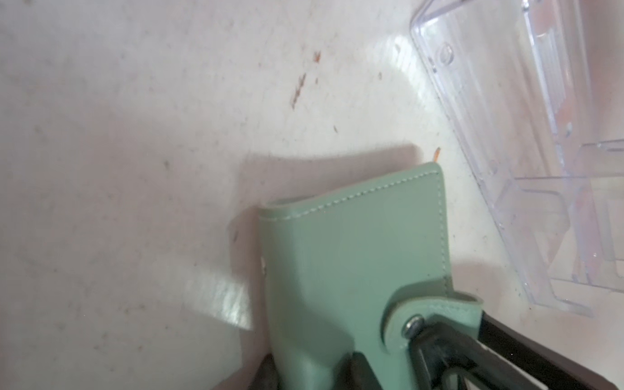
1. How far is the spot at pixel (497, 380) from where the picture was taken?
3.8 inches
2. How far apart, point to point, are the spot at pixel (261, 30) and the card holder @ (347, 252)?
2.4 inches
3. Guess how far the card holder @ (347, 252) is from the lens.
3.5 inches
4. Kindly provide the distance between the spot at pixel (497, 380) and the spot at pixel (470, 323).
0.8 inches
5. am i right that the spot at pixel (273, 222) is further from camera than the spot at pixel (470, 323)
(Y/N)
N
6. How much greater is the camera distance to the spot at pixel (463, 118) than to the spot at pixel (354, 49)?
1.4 inches
